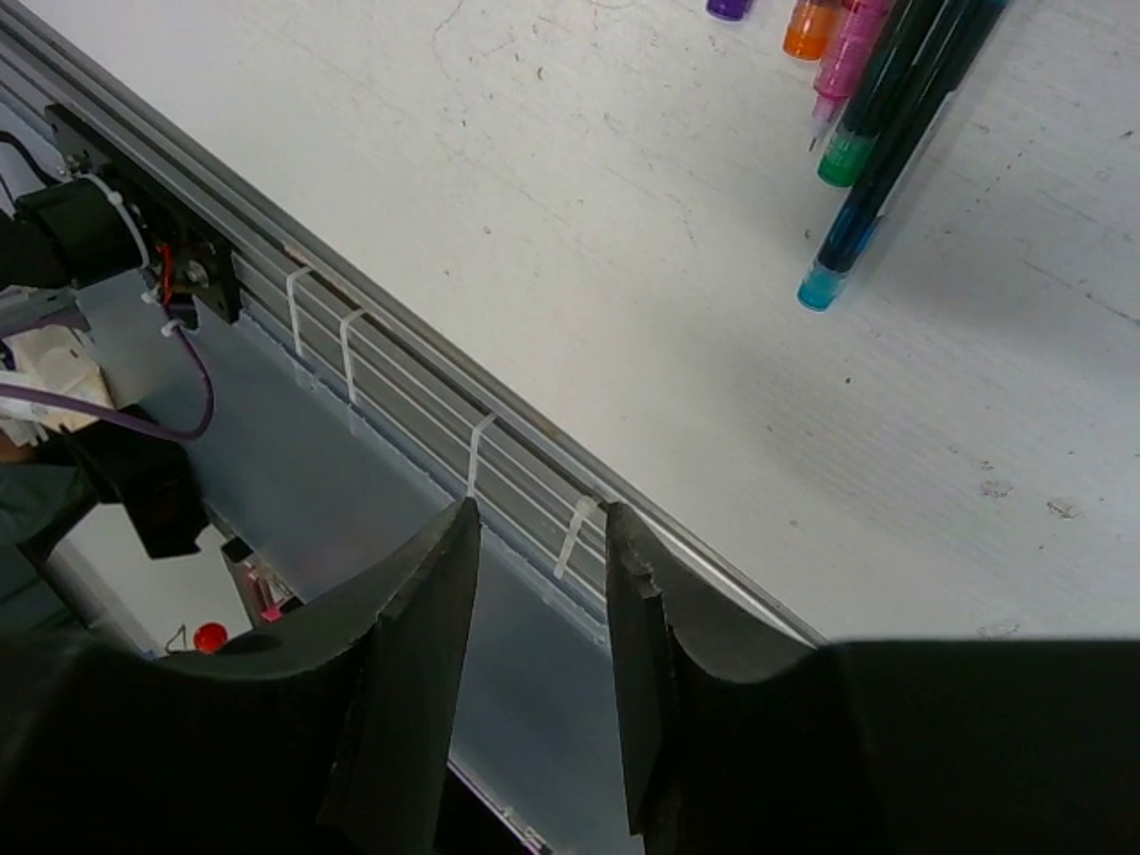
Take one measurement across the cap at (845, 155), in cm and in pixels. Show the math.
Real span: about 1.2 cm
Endpoints: (832, 184), (856, 135)
Apparent span = sqrt((856 - 832)^2 + (184 - 135)^2) = 55 px
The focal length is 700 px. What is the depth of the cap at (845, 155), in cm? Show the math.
Distance from the camera = focal length * real span / apparent span = 700 * 1.2 / 55 = 15.3 cm
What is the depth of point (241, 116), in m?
0.335
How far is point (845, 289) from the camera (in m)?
0.185
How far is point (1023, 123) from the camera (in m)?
0.141
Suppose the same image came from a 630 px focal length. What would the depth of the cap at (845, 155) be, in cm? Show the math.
Distance from the camera = focal length * real span / apparent span = 630 * 1.2 / 55 = 13.7 cm
